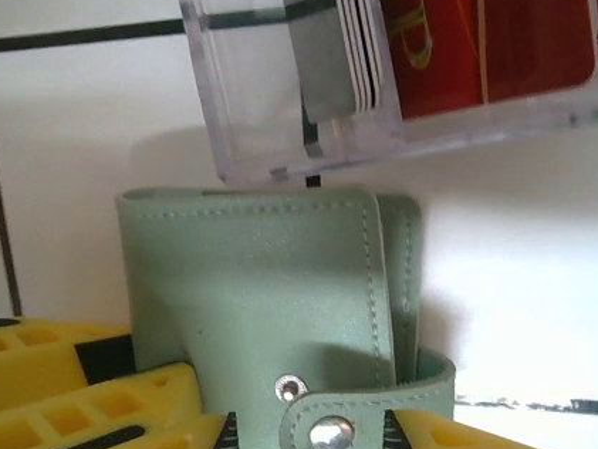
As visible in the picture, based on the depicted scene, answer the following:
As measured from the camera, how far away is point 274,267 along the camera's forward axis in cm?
13.6

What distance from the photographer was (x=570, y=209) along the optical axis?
0.132m

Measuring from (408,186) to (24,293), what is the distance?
0.406 ft

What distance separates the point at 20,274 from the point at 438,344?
5.05 inches

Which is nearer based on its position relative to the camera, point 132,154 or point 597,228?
point 597,228

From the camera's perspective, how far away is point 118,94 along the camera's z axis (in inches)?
6.06

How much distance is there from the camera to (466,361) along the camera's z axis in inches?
5.76

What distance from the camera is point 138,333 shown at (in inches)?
5.99

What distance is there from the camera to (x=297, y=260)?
13.4 cm

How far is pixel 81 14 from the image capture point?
151 mm

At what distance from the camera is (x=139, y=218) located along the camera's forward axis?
0.475ft

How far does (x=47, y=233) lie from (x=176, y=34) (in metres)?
0.072

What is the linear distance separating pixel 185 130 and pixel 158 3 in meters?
0.033

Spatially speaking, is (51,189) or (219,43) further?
(51,189)

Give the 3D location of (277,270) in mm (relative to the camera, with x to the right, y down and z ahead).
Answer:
(-5, 11, 136)

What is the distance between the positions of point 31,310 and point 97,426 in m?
0.077

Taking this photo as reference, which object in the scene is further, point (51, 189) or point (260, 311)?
point (51, 189)

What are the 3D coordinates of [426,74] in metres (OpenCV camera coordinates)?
(0.022, -0.026, 0.098)

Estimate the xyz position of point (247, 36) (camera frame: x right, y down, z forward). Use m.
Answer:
(-0.013, -0.047, 0.141)

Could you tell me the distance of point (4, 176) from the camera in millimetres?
169

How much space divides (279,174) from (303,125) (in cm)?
1.4
